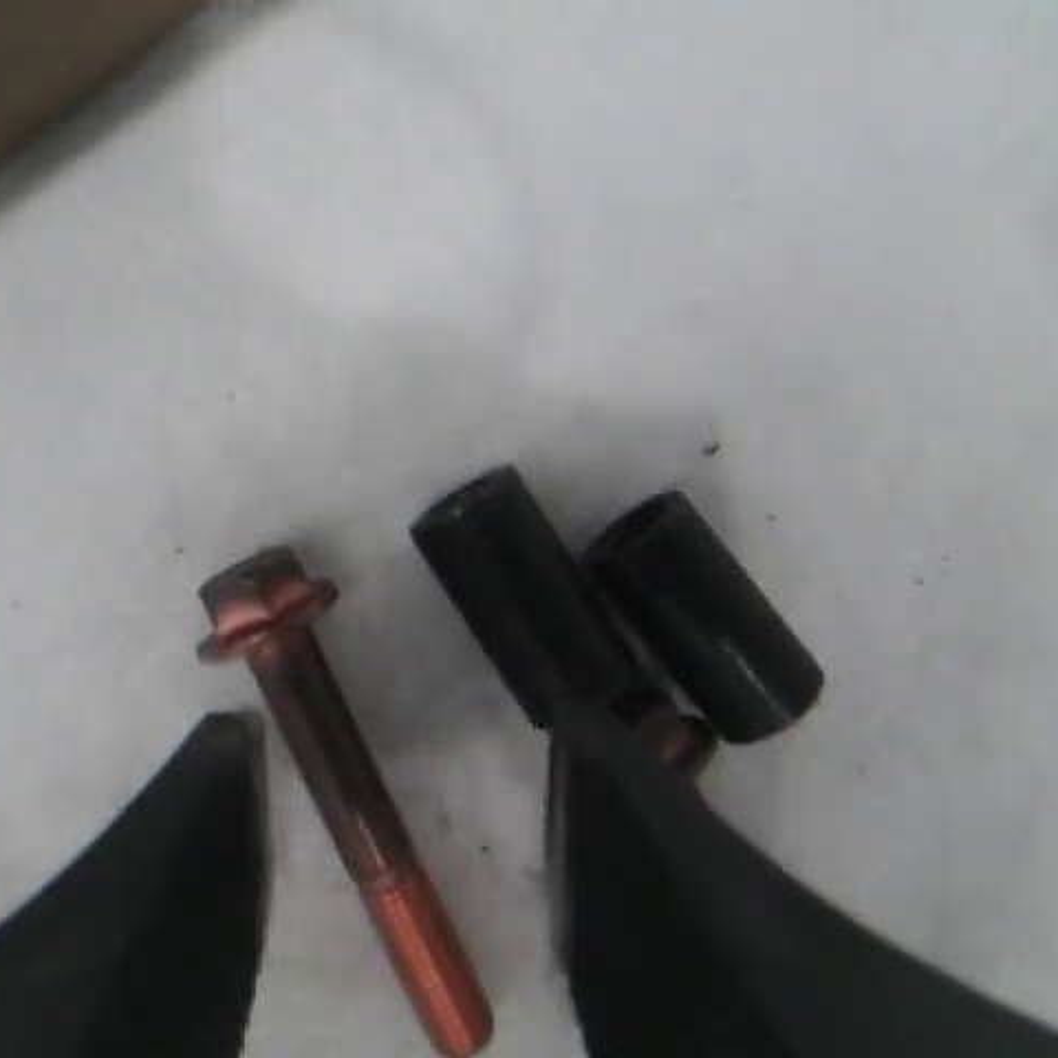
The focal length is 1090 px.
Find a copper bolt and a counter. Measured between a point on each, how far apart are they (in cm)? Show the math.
Copper bolt: pixel (353, 818), depth ≈ 14.9 cm
Counter: pixel (23, 574), depth ≈ 15.0 cm
Difference across the image ≈ 5.6 cm
Depth difference = 15.0 - 14.9 = 0.1 cm
Distance = sqrt(difference across the image^2 + depth difference^2) = sqrt(5.6^2 + 0.1^2) = 5.6 cm
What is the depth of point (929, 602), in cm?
17.7
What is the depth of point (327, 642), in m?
0.158
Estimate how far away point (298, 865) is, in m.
0.155
